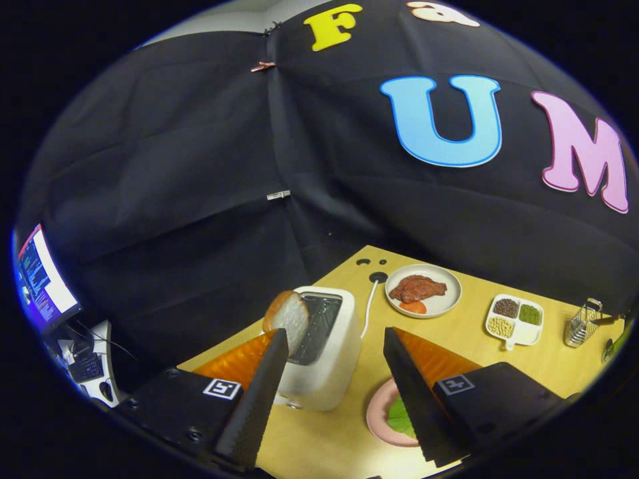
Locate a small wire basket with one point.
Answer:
(582, 324)

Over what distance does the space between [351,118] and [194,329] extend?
1061 millimetres

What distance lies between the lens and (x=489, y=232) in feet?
1.484

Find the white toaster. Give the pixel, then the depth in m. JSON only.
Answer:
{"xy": [324, 362], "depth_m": 0.222}

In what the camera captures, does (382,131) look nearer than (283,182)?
Yes

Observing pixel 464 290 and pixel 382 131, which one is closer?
pixel 464 290

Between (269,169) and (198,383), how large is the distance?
0.873 metres

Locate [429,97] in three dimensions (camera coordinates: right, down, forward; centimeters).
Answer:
(26.1, -41.4, 37.7)

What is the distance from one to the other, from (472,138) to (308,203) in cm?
67.6

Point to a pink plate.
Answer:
[377, 416]

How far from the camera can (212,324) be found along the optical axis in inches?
30.20

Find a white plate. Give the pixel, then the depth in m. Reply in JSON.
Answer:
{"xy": [437, 307], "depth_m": 0.435}

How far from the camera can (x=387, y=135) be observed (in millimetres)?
538

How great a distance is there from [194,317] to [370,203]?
83.6 cm

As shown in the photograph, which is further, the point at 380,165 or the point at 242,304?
the point at 242,304

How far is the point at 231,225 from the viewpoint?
2.545 ft

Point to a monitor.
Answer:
(41, 279)

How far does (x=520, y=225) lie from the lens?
370 mm

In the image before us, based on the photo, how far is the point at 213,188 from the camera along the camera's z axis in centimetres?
68.9

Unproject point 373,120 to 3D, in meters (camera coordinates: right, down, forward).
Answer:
(0.149, -0.402, 0.536)

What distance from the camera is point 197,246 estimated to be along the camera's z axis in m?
0.698

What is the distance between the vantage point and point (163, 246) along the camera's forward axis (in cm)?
61.2
